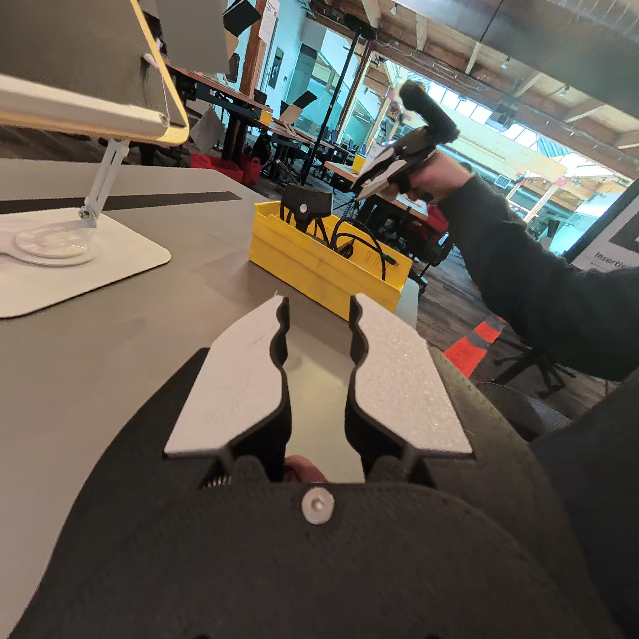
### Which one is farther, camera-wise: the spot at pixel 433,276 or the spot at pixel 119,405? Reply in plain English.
The spot at pixel 433,276 is further away.

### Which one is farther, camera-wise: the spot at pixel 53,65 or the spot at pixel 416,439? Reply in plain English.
The spot at pixel 53,65 is further away.

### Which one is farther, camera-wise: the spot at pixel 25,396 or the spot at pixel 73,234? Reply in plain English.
The spot at pixel 73,234 is further away.

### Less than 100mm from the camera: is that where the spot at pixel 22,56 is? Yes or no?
no

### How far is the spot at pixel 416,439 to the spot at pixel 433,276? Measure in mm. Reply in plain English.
4146mm or so.

